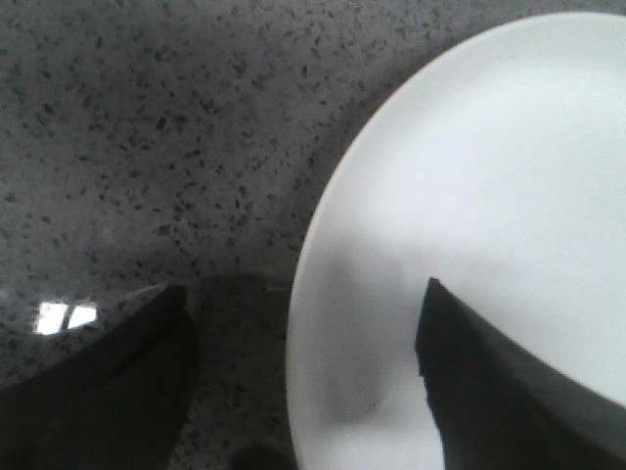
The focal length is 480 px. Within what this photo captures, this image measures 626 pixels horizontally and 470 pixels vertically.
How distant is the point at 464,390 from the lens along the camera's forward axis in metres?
0.094

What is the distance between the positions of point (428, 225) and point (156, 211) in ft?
0.261

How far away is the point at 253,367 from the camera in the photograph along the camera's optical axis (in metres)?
0.135

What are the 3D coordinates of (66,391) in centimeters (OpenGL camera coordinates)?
(-3.7, -2.6, -7.2)

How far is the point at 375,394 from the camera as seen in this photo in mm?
142

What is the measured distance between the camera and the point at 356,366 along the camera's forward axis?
0.461 ft

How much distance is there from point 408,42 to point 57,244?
11.6 cm

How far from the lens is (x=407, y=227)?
0.472 feet

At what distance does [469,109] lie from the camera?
148 millimetres

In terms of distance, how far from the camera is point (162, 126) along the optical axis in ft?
0.435

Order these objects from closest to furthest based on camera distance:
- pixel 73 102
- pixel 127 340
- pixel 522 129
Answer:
pixel 127 340 < pixel 73 102 < pixel 522 129

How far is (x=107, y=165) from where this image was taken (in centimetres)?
12.9

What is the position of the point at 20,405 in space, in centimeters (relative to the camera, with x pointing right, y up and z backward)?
(-4.1, -2.7, -6.7)

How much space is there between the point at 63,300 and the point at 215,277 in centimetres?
3.9

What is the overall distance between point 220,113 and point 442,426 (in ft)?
0.319

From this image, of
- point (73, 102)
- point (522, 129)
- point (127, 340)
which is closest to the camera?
point (127, 340)

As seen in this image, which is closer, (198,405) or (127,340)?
(127,340)

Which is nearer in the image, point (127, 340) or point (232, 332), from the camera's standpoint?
point (127, 340)

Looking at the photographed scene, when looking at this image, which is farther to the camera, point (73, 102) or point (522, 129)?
point (522, 129)

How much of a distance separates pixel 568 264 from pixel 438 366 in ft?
0.247

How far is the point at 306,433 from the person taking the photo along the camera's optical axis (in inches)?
5.01

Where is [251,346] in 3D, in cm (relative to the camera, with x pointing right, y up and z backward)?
(-1.7, -3.7, -13.5)
